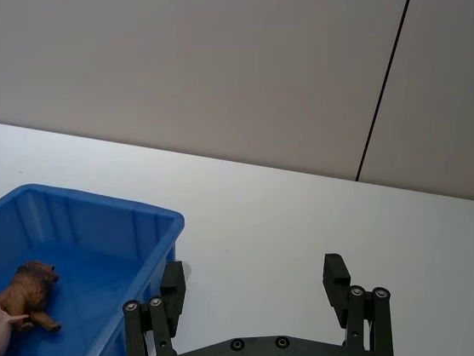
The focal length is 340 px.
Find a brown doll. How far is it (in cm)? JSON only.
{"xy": [25, 295], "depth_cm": 27.6}
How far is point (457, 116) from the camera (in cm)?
48.0
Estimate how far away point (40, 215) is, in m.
0.36
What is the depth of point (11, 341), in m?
0.28
